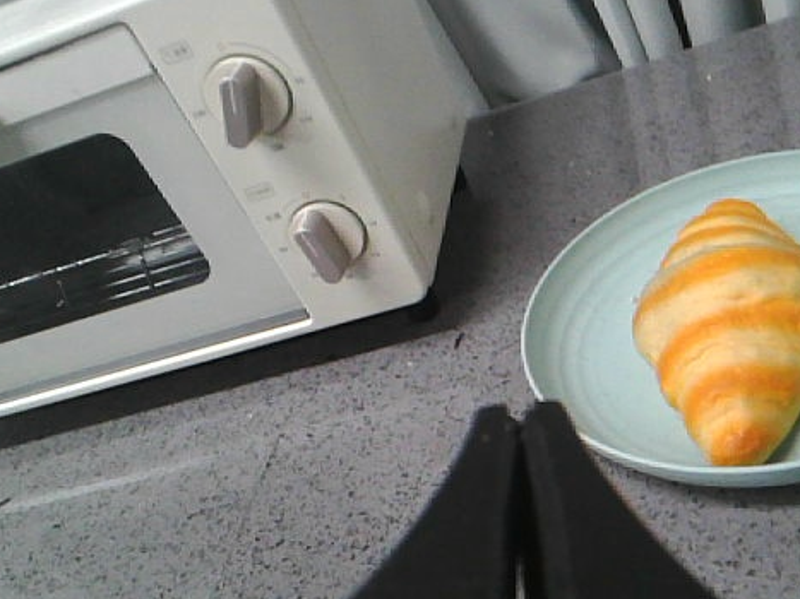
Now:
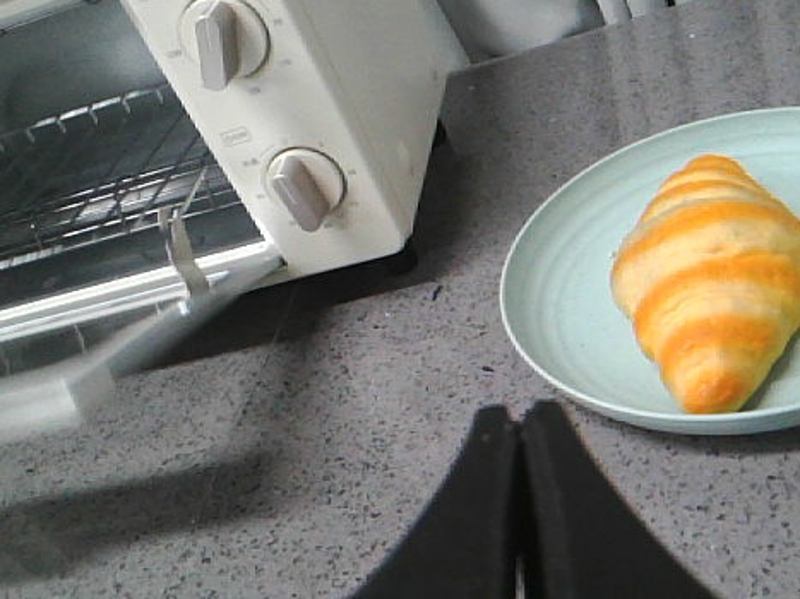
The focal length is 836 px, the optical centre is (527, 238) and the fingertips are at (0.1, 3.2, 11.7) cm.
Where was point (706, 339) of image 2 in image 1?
[731, 388]
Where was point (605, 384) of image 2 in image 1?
[630, 435]
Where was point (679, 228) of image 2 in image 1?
[700, 275]
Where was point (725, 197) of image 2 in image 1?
[746, 243]
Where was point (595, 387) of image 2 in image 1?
[619, 439]
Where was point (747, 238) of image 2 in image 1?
[769, 285]
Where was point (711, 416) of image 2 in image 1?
[738, 468]
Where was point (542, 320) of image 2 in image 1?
[564, 369]
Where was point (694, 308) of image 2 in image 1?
[718, 357]
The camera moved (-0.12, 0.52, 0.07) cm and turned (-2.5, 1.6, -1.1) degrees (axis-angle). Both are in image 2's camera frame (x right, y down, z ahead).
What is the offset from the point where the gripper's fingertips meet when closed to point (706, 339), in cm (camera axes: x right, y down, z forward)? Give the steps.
Match in image 1: (731, 388)
Lens distortion: small
Corrected for the turn = (731, 388) rotated by (2.5, -1.6, 1.1) degrees = (703, 353)
Parallax in y = 353 - 339 = 14 px
Pixels from centre = 353 - 238 = 115 px
Depth = (focal length · move down - pixels from centre · move ahead) / parallax = (836 · 0.52 - 115 · 0.07) / 14 = (434.72 - 8.05) / 14 = 426.67 / 14 = 30.5 cm
Right of the camera = (x - centre x) · depth / focal length = (706 - 527) · 30.5 / 836 = 6.5 cm
Down from the camera = (y - centre y) · depth / focal length = (339 - 238) · 30.5 / 836 = 3.7 cm
Offset = (right, down, depth) - fingertips = (6.5, 3.7, 30.5) - (0.1, 3.2, 11.7) = (6.4, 0.5, 18.8) cm
If I closed now, would that point be between the fingertips? no
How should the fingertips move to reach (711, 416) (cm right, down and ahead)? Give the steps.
Match in image 1: (738, 468)
Lens distortion: small, but the point shifts too little to triangulate reliably
Depth by eye ≈ 27.6 cm
Right of the camera = (x - centre x) · depth / focal length = (711 - 527) · 27.6 / 836 = 6.1 cm
Down from the camera = (y - centre y) · depth / focal length = (416 - 238) · 27.6 / 836 = 5.9 cm
Offset = (right, down, depth) - fingertips = (6.1, 5.9, 27.6) - (0.1, 3.2, 11.7) = (6.0, 2.7, 15.9) cm
If I closed now, would that point be between the fingertips? no
